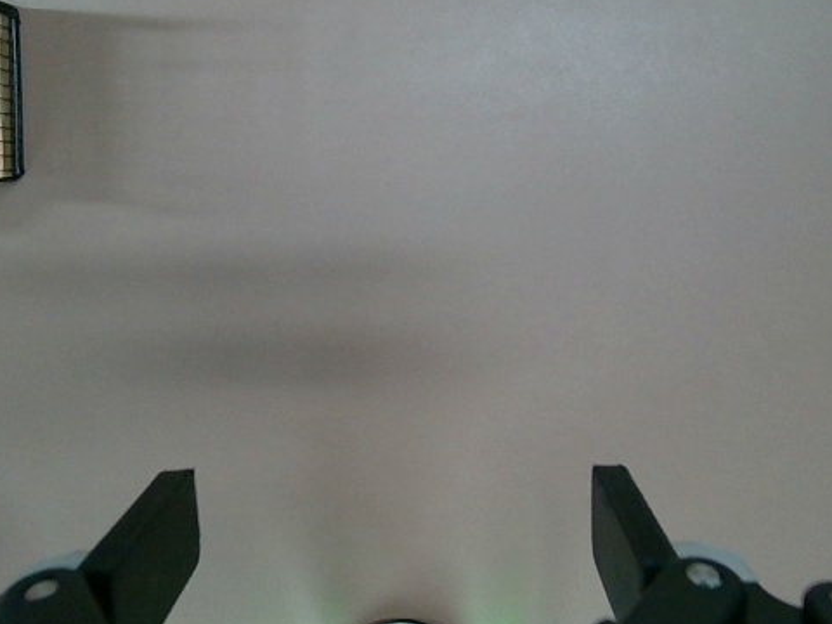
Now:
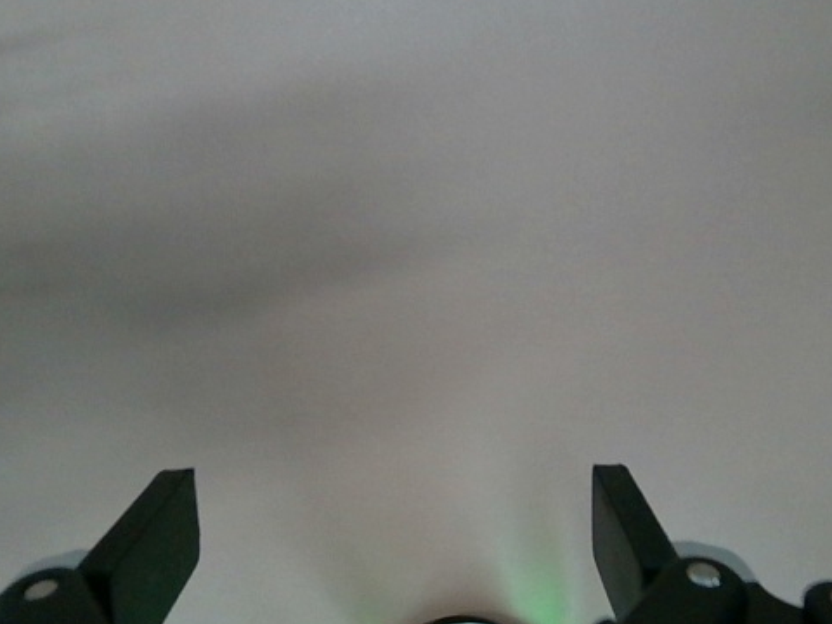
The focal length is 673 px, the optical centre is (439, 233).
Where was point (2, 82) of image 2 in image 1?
[195, 49]
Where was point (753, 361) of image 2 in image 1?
[734, 433]
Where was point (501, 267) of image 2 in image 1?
[532, 288]
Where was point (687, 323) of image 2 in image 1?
[680, 380]
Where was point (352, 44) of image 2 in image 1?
[458, 81]
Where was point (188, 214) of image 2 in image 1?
[296, 180]
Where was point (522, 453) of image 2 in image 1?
[513, 466]
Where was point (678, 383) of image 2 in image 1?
[663, 436]
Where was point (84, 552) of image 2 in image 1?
on the gripper
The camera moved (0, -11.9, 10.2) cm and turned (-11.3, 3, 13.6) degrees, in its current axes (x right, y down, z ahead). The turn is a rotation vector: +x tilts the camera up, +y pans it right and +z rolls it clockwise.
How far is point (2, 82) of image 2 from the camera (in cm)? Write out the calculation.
Match in image 1: (195, 49)
Lens distortion: small
Corrected for the turn = (195, 49) rotated by (11.3, -3, -13.6) degrees = (79, -33)
Shift in y = -33 - 82 = -115 px
Pixels from centre = -33 - 233 = -266 px
Depth = (focal length × move down - pixels from centre × move ahead) / shift = (673 × (-11.9) - (-266) × 10.2) / (-115) = (-8008.7 - (-2713.2)) / (-115) = -5295.5 / (-115) = 46.0 cm
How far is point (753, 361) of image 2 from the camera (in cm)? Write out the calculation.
Match in image 1: (734, 433)
Lens distortion: small
Corrected for the turn = (734, 433) rotated by (11.3, -3, -13.6) degrees = (707, 227)
Shift in y = 227 - 361 = -134 px
Pixels from centre = 227 - 233 = -6 px
Depth = (focal length × move down - pixels from centre × move ahead) / shift = (673 × (-11.9) - (-6) × 10.2) / (-134) = (-8008.7 - (-61.2)) / (-134) = -7947.5 / (-134) = 59.3 cm
